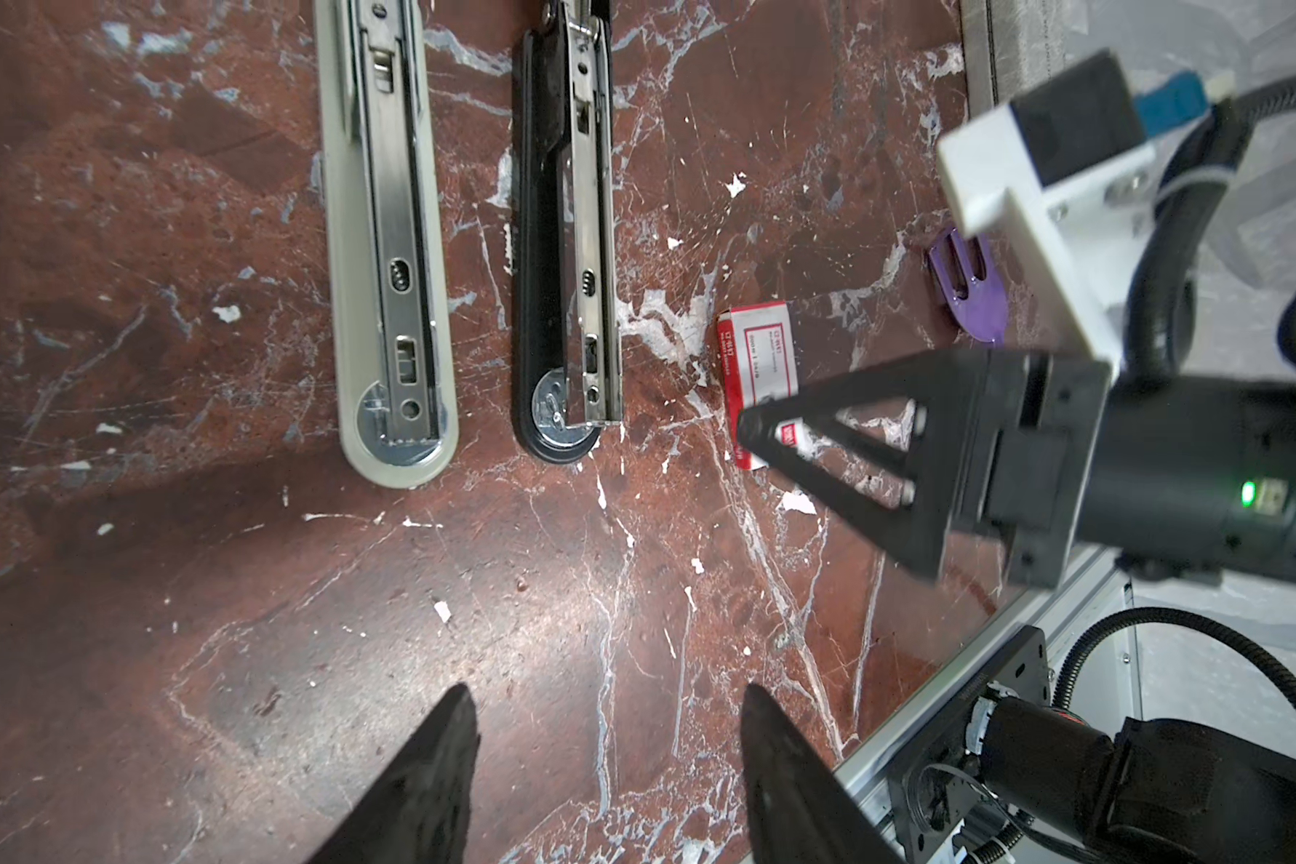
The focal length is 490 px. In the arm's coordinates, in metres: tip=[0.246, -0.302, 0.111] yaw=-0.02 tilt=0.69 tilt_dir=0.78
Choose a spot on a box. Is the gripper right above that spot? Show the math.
Box: at (756, 329)
Where the gripper would land: (465, 583)
Gap right in the picture ≈ 0.137 m
Gap up in the picture ≈ 0.099 m
Picture right, in the arm's axes = (cos(yaw), sin(yaw)) = (cos(-0.02), sin(-0.02)) = (1.000, -0.020)
Picture up, in the arm's axes = (-sin(yaw), cos(yaw)) = (0.020, 1.000)
Move = gap right * picture right + gap up * picture up = 0.137 * (1.000, -0.020) + 0.099 * (0.020, 1.000) = (0.139, 0.096) m
Target = tip + move = (0.246, -0.302) + (0.139, 0.096) = (0.385, -0.206) m
Distance to move = sqrt(0.139^2 + 0.096^2) = 0.169 m
Lined up (within 0.02 m)? 0.169 >= 0.02, so no
